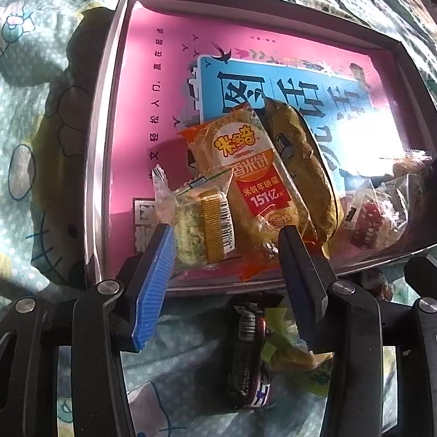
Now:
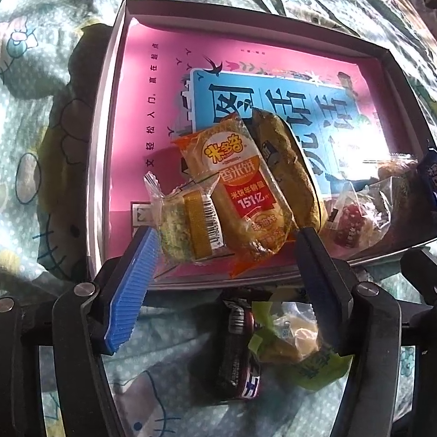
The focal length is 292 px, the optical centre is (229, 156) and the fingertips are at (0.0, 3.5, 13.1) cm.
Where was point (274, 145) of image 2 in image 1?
[288, 138]
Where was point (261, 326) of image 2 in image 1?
[273, 333]
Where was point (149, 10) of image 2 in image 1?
out of view
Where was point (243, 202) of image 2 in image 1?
[256, 199]
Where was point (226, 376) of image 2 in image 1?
[235, 385]
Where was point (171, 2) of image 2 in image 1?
out of view
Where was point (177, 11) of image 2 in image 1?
out of view
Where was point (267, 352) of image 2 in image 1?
[279, 360]
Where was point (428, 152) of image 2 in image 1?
out of view
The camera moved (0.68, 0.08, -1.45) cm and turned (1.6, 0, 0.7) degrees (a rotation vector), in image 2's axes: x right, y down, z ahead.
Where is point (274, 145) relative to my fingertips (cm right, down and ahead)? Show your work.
Match in image 1: (288, 138)
Lens distortion: small
With the camera's turn undone = (288, 138) rotated by (-1.6, 0, -0.7) degrees = (288, 145)
Shift in x = 288 − 274 = 14 px
Pixels from centre = 288 − 229 = 59 px
Depth = (focal length × move right − pixels from centre × move ahead) ÷ shift = (292 × 0.68 − 59 × (-1.45)) ÷ 14 = (198.56 − (-85.55)) ÷ 14 = 284.11 ÷ 14 = 20.3 cm
Right of the camera = (x − centre x) × depth ÷ focal length = (274 − 229) × 20.3 ÷ 292 = 3.1 cm
Down from the camera = (y − centre y) × depth ÷ focal length = (145 − 156) × 20.3 ÷ 292 = -0.8 cm
From the fingertips = (right, down, depth) − fingertips = (3.1, -0.8, 20.3) − (0.0, 3.5, 13.1) = (3.1, -4.3, 7.2) cm
Between the fingers? no
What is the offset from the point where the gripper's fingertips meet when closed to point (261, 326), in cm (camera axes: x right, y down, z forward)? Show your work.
Match in image 1: (273, 333)
Lens distortion: too large to triangulate
Depth by eye ≈ 13.8 cm
Right of the camera ≈ 1.7 cm
Down from the camera ≈ 9.2 cm
From the fingertips = (right, down, depth) − fingertips = (1.7, 9.2, 13.8) − (0.0, 3.5, 13.1) = (1.7, 5.7, 0.7) cm
Between the fingers? no
